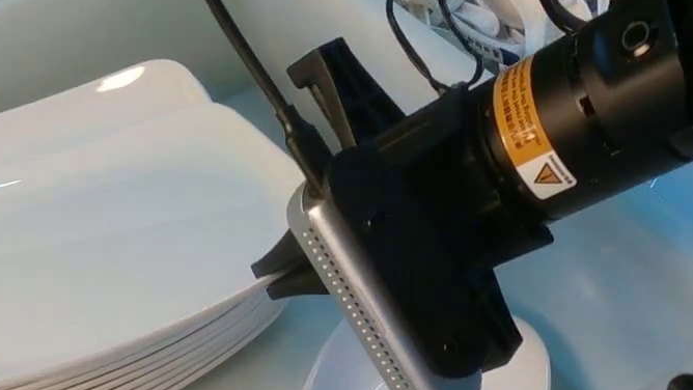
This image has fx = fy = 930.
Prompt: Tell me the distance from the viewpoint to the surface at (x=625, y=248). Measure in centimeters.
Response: Roughly 43.1 cm

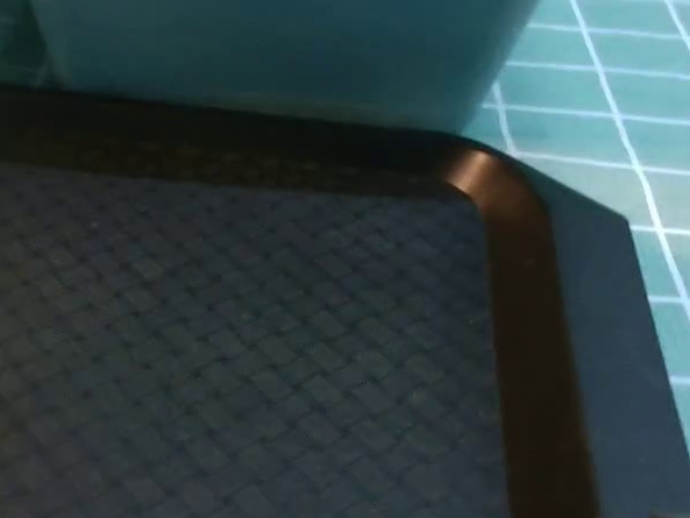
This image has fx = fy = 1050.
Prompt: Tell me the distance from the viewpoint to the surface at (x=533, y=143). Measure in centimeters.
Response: Roughly 44.4 cm

